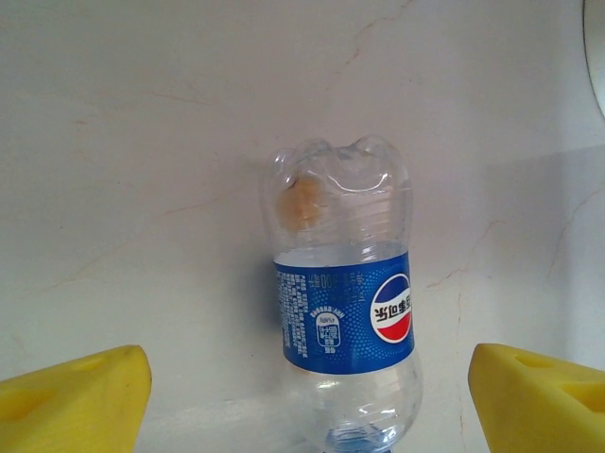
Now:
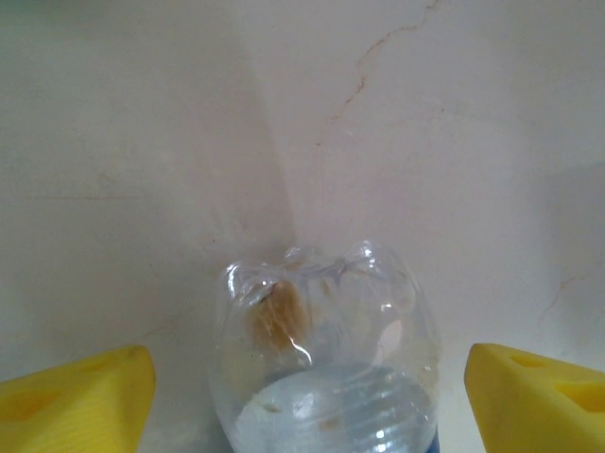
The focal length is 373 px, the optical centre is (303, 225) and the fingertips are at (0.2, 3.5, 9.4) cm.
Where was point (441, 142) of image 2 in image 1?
[409, 103]
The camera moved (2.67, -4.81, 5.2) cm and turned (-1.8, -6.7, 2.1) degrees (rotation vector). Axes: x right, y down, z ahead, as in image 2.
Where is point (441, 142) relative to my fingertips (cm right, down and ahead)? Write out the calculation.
Same point in image 1: (409, 103)
Lens distortion: small
Corrected for the turn = (409, 103) rotated by (1.8, 6.7, -2.1) degrees = (454, 80)
Shift in y = 80 - 142 = -62 px
Pixels from centre = 80 - 225 = -145 px
Depth = (focal length * move down - pixels from centre * move ahead) / shift = (373 * (-4.81) - (-145) * 5.2) / (-62) = (-1794.13 - (-754)) / (-62) = -1040.13 / (-62) = 16.8 cm
Right of the camera = (x - centre x) * depth / focal length = (441 - 303) * 16.8 / 373 = 6.2 cm
Down from the camera = (y - centre y) * depth / focal length = (142 - 225) * 16.8 / 373 = -3.7 cm
Offset = (right, down, depth) - fingertips = (6.2, -3.7, 16.8) - (0.2, 3.5, 9.4) = (6.0, -7.2, 7.4) cm
If I closed now, would that point be between the fingertips? no
